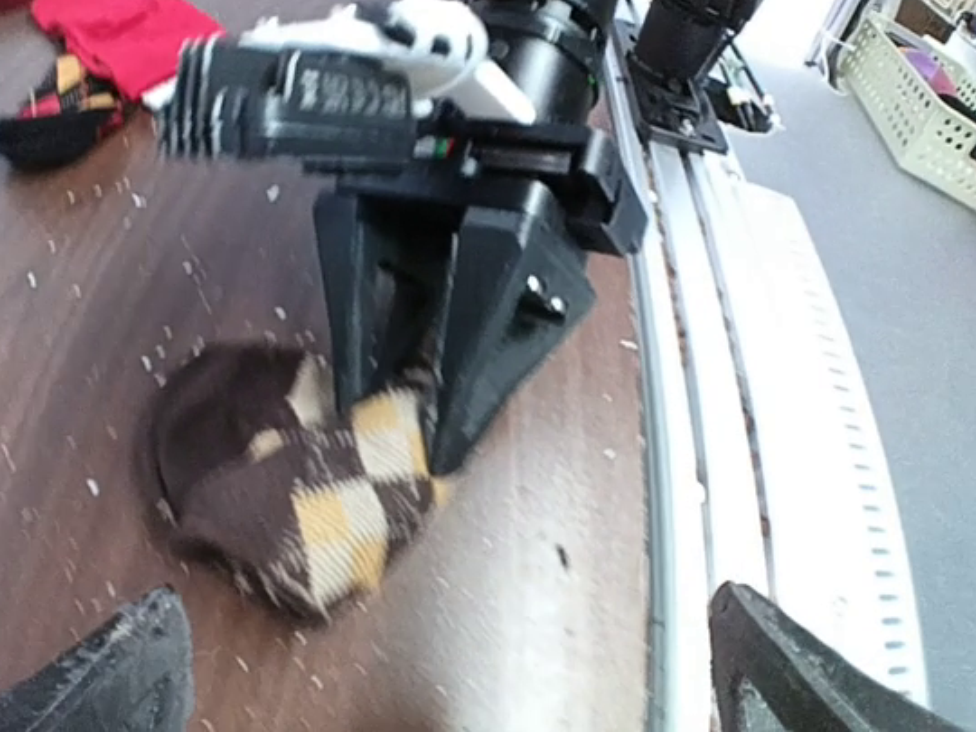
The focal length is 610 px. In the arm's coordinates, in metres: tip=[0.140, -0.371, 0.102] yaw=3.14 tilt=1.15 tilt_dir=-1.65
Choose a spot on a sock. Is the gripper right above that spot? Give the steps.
Sock: at (306, 497)
Spot straight below the gripper: (403, 682)
Gap right in the picture ≈ -0.030 m
Gap up in the picture ≈ 0.037 m
Picture right, in the arm's axes = (cos(yaw), sin(yaw)) = (cos(3.14), sin(3.14)) = (-1.000, 0.002)
Picture up, in the arm's axes = (-sin(yaw), cos(yaw)) = (-0.002, -1.000)
Move = gap right · picture right + gap up · picture up = -0.030 · (-1.000, 0.002) + 0.037 · (-0.002, -1.000) = (0.030, -0.037) m
New position = tip + move = (0.140, -0.371) + (0.030, -0.037) = (0.170, -0.408) m
Length of the move = √(0.030² + (-0.037)²) = 0.048 m
Lined up (within 0.02 m)? 0.048 ≥ 0.02, so no
